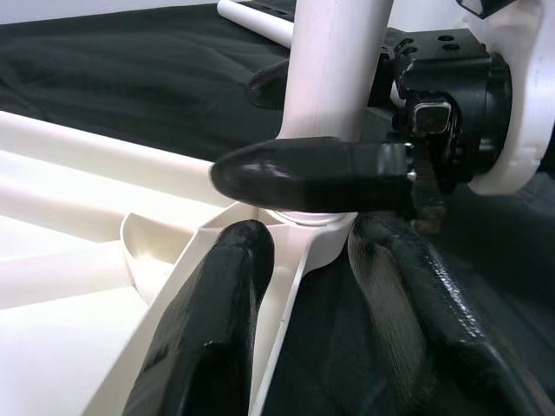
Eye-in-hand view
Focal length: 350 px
<question>Length of the straight line joining point (372, 232) and point (21, 234) in inches? A rough figure will do. Number only.</question>
<answer>8</answer>
<question>Estimate the distance between the camera and point (372, 232). Measure in inches. A rough figure will do. Number only.</question>
<answer>3</answer>
<question>how far point (528, 75) from point (447, 77)
Measure in inches. A rough figure will do. Number only.</question>
<answer>1</answer>
<question>Are the camera and point (447, 77) more than 10 in apart?</question>
<answer>no</answer>
<question>Could you check which is nearer to the camera, point (420, 100) or point (65, 345)?</question>
<answer>point (420, 100)</answer>
<question>Depth to point (328, 351), please. Measure in inches. A rough figure will do. Number only.</question>
<answer>7</answer>
<question>Point (21, 234) is how far from the camera in inches? A rough figure will do. Number only.</question>
<answer>8</answer>
<question>How far is point (528, 75) from me, looking through this camera in inches? A rough figure will do. Number only.</question>
<answer>4</answer>
